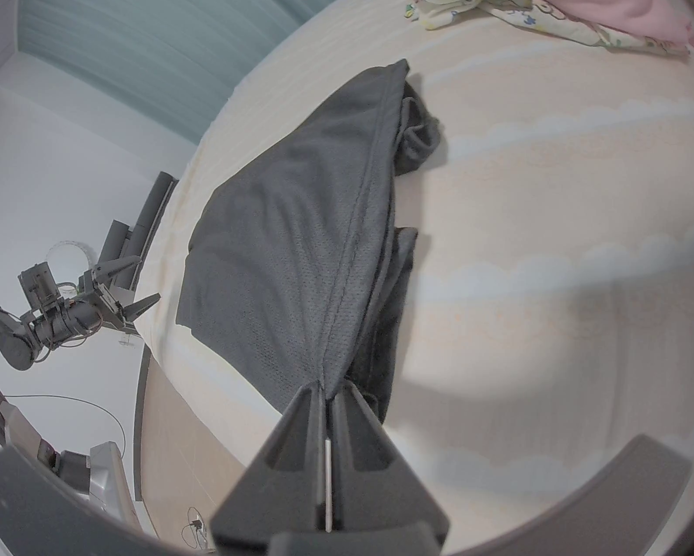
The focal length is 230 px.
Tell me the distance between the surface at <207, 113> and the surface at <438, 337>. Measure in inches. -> about 95.2 inches
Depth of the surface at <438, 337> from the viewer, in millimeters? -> about 92 millimeters
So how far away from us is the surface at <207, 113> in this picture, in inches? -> about 59.0 inches
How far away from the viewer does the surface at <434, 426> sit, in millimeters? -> about 80 millimeters
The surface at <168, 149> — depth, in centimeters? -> about 166.8 centimeters
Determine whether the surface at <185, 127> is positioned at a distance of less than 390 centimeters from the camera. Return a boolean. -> true
